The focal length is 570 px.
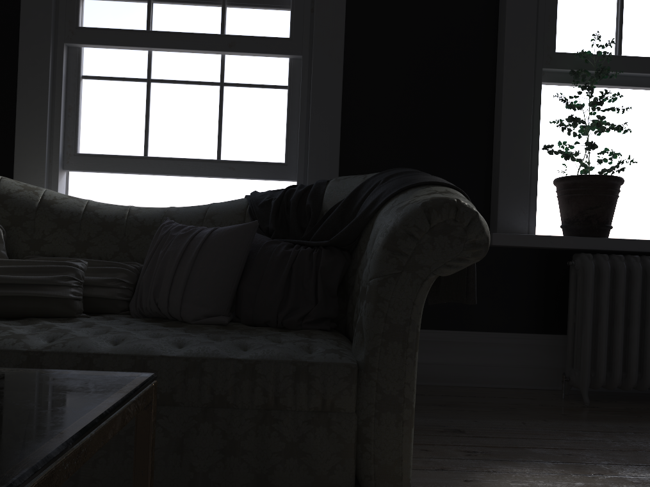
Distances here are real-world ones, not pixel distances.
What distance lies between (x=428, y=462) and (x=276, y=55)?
2.37 m

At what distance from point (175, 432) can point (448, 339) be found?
206cm

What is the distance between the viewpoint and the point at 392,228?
1776 millimetres

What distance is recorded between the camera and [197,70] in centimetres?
338

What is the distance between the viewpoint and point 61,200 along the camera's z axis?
2778 millimetres

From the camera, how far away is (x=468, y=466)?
2055mm

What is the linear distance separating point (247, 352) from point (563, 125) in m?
2.33

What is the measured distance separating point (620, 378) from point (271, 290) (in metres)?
2.04

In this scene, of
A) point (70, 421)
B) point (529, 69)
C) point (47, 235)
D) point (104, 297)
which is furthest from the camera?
point (529, 69)

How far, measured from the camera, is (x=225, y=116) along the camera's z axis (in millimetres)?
3374

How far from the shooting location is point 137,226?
2725mm

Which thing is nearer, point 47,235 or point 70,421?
point 70,421

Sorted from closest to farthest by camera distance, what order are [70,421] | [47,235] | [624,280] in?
[70,421] → [47,235] → [624,280]

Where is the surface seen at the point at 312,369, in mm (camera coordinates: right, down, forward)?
(-37, 387, 1734)

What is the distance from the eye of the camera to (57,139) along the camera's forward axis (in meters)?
3.26

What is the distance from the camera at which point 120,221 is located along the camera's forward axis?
2.74m

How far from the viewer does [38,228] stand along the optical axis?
105 inches

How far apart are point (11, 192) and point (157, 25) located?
1296 mm

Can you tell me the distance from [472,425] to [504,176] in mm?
1463

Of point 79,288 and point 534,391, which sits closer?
point 79,288

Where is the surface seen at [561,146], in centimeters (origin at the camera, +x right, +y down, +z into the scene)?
(141, -58, 341)

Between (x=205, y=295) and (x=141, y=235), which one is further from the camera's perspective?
(x=141, y=235)

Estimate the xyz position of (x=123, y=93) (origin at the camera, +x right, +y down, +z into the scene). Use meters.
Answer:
(-1.19, -0.88, 3.36)
